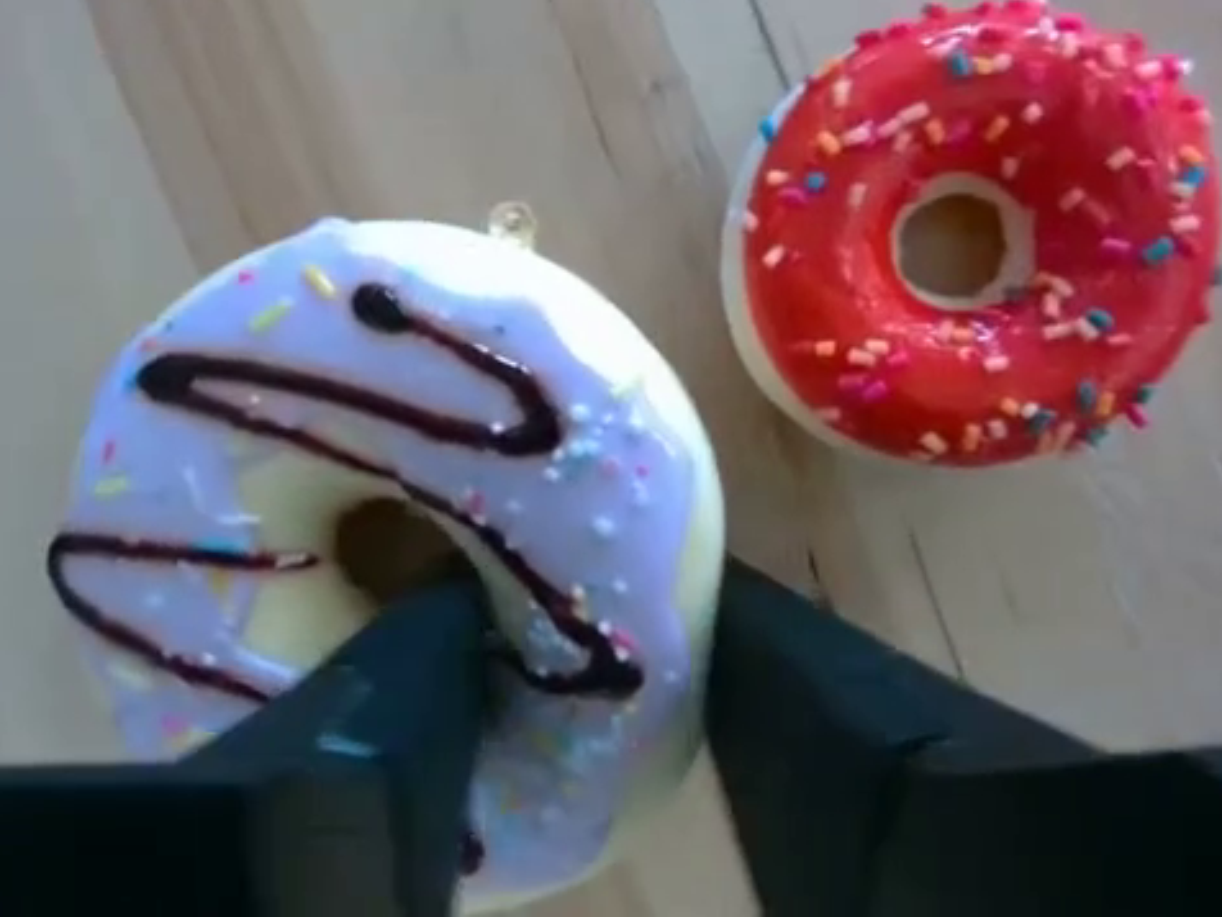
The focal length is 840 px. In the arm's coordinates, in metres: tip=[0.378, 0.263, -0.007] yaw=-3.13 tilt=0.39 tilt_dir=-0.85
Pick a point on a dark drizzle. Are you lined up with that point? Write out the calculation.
Dark drizzle: pixel (535, 432)
Going straight down, the gripper lands at: (603, 598)
Gap right in the image ≈ -0.001 m
Gap up in the image ≈ 0.022 m
Image right, in the arm's axes = (cos(yaw), sin(yaw)) = (cos(-3.13), sin(-3.13)) = (-1.000, -0.012)
Image up, in the arm's axes = (-sin(yaw), cos(yaw)) = (0.012, -1.000)
Move = gap right · image right + gap up · image up = -0.001 · (-1.000, -0.012) + 0.022 · (0.012, -1.000) = (0.001, -0.022) m
Target = tip + move = (0.378, 0.263) + (0.001, -0.022) = (0.379, 0.241) m
Length of the move = √(0.001² + (-0.022)²) = 0.022 m
Lined up (within 0.02 m)? 0.022 ≥ 0.02, so no
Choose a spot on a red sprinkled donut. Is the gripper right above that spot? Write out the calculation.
Red sprinkled donut: pixel (976, 237)
Going straight down, the gripper lands at: (603, 598)
Gap right in the image ≈ 0.043 m
Gap up in the image ≈ 0.044 m
Image right, in the arm's axes = (cos(yaw), sin(yaw)) = (cos(-3.13), sin(-3.13)) = (-1.000, -0.012)
Image up, in the arm's axes = (-sin(yaw), cos(yaw)) = (0.012, -1.000)
Move = gap right · image right + gap up · image up = 0.043 · (-1.000, -0.012) + 0.044 · (0.012, -1.000) = (-0.042, -0.045) m
Target = tip + move = (0.378, 0.263) + (-0.042, -0.045) = (0.336, 0.218) m
Length of the move = √((-0.042)² + (-0.045)²) = 0.062 m
Lined up (within 0.02 m)? 0.062 ≥ 0.02, so no
